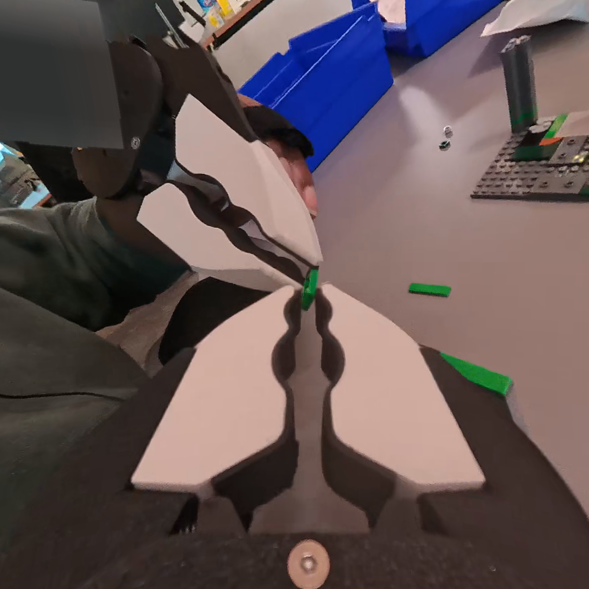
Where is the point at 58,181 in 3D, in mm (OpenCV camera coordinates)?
(-737, -353, 1180)

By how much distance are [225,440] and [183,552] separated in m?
0.022

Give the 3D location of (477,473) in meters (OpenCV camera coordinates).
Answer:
(0.034, 0.033, 0.062)

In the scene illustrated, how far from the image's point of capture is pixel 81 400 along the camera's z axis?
241 mm

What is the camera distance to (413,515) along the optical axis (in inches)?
2.20

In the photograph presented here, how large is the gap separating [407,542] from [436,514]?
1.0 centimetres

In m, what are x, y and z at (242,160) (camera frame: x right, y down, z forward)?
(-0.021, -0.055, 0.153)

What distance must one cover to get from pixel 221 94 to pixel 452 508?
16.5cm

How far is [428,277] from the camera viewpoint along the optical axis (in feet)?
0.937

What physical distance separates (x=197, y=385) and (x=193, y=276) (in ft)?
1.438

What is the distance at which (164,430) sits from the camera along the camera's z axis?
0.073 metres

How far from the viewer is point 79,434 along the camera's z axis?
215 mm

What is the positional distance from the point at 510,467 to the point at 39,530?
8.1cm

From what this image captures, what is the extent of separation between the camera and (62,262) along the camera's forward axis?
0.365 m

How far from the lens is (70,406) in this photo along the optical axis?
233mm

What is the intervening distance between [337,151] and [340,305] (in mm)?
456

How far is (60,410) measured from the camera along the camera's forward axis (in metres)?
0.227

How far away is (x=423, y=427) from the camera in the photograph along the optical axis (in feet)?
0.234
